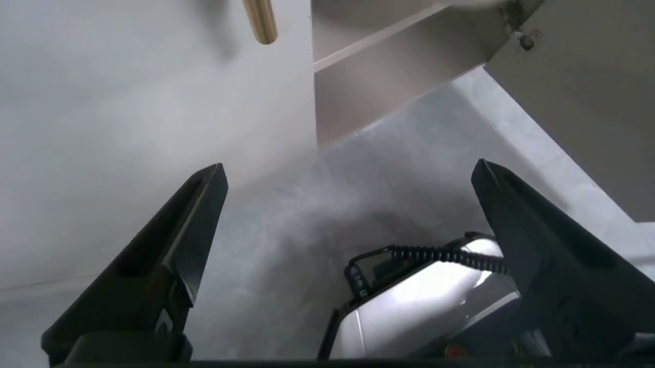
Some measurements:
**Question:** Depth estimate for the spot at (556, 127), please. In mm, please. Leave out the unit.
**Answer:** 597

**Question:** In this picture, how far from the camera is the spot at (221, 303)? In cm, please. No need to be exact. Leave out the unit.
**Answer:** 67

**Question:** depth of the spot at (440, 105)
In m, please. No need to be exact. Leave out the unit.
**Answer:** 0.74

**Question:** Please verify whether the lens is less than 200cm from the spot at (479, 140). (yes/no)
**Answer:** Yes.

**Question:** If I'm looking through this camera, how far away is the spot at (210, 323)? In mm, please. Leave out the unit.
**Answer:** 666

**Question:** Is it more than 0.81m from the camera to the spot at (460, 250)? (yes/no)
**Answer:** No.

